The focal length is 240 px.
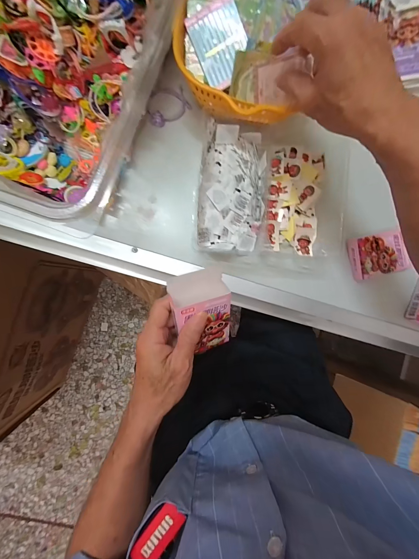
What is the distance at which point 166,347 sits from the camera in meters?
0.269

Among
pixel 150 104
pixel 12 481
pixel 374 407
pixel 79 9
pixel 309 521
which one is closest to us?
pixel 309 521

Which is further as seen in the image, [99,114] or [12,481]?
[12,481]

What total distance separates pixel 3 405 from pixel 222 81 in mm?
808

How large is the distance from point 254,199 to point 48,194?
28.2 centimetres

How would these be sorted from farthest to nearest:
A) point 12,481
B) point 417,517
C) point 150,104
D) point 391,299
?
point 12,481, point 391,299, point 150,104, point 417,517

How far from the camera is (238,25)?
0.297m

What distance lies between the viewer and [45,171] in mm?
327

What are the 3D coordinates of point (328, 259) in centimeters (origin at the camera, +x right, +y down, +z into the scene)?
(19.1, -3.2, 38.6)

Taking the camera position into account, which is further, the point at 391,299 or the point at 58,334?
the point at 58,334

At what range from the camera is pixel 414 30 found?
0.376m

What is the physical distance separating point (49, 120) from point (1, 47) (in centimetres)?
7.3

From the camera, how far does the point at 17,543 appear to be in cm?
94.3

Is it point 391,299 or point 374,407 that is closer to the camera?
point 391,299

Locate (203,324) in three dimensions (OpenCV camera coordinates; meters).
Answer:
(-0.007, 0.051, 0.268)

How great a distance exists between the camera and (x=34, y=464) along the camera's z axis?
0.953 metres

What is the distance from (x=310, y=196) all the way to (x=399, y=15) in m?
0.331

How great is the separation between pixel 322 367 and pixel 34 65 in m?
0.648

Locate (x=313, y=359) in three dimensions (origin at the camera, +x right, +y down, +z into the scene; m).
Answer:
(0.210, 0.161, 0.481)

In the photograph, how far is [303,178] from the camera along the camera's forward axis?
374mm

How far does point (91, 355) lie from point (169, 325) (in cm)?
85.8

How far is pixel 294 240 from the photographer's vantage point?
37.7cm

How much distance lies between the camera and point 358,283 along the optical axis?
0.399m
